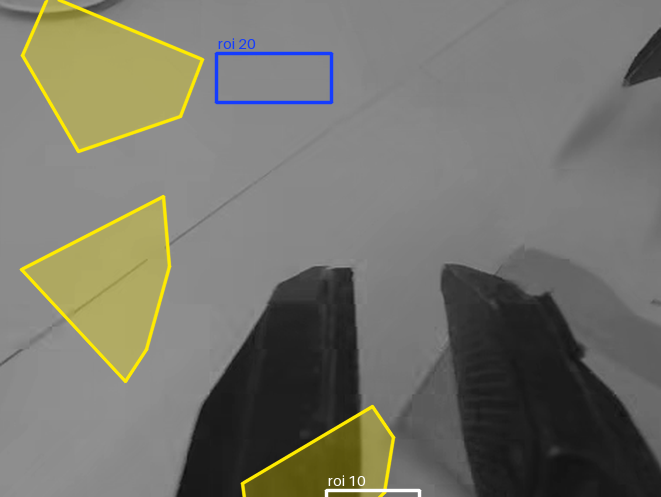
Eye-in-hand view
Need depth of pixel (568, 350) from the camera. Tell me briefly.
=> Pixel (568, 350) sits about 68 mm away.
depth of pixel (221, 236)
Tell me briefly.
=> Roughly 300 mm.
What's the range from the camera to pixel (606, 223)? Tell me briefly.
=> Looks like 313 mm.
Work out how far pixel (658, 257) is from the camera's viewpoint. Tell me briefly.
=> I'd say 296 mm.
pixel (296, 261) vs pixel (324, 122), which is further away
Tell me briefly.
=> Pixel (324, 122) is the more distant one.
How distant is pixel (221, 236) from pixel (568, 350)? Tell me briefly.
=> 248 mm
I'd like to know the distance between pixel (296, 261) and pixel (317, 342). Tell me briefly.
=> Somewhere around 223 mm.
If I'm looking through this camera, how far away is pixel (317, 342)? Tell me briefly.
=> The depth is 68 mm.
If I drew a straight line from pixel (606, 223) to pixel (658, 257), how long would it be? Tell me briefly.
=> About 33 mm, straight-line.
